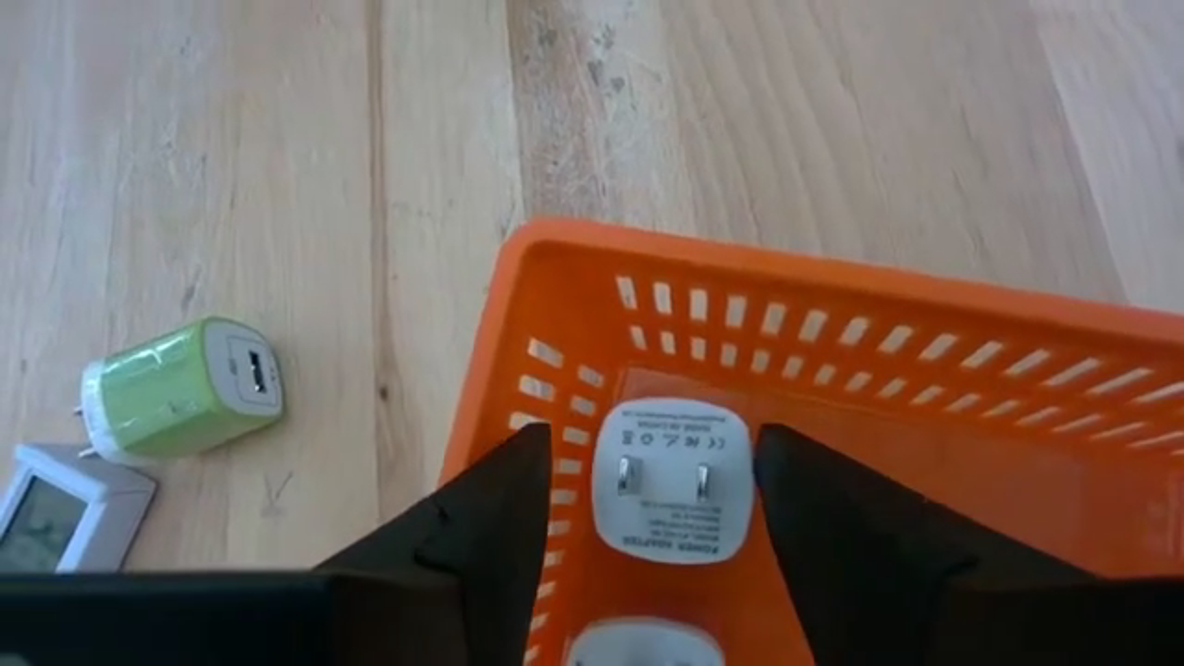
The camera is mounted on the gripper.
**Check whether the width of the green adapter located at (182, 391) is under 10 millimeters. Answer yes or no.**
no

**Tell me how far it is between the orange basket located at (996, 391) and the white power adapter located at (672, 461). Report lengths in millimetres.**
63

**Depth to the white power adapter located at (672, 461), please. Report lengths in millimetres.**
112

